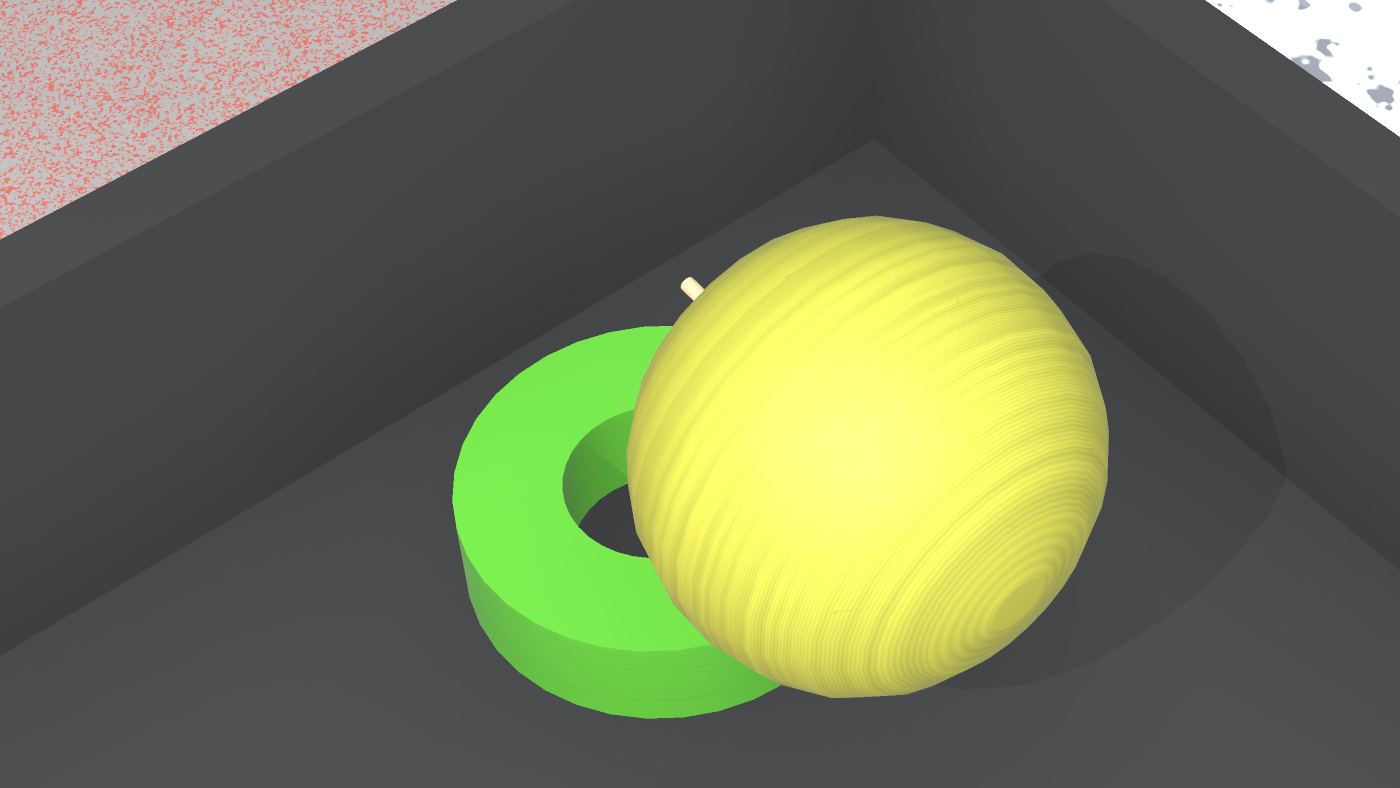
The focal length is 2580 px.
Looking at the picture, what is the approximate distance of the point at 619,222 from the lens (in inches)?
18.32

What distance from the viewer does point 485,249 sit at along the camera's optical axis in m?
0.446

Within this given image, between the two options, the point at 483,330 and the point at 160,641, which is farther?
the point at 483,330

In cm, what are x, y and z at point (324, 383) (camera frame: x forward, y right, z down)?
(44.0, -6.4, -0.2)

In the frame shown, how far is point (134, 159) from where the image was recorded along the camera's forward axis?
1428 millimetres

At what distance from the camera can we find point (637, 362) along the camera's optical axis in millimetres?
440

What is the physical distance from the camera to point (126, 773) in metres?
0.414

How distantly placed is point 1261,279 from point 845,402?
104 mm

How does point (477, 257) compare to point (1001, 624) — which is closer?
point (1001, 624)

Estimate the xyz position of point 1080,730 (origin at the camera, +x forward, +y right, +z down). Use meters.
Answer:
(0.411, 0.061, 0.054)

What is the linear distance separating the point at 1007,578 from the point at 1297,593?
90 mm

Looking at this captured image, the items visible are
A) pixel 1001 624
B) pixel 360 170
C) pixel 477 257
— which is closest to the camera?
pixel 1001 624

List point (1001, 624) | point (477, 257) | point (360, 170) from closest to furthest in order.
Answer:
1. point (1001, 624)
2. point (360, 170)
3. point (477, 257)

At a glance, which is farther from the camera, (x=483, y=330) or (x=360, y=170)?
(x=483, y=330)

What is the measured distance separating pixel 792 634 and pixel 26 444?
130mm

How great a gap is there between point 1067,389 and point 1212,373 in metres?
0.094

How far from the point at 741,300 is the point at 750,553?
1.41 inches

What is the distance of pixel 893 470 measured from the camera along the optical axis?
345 millimetres

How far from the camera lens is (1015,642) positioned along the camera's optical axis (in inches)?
16.64

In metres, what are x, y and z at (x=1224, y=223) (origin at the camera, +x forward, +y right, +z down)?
(0.419, 0.085, -0.028)

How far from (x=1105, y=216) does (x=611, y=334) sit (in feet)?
0.289

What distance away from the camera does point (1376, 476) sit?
1.379 feet

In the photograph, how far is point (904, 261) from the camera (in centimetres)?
35.8
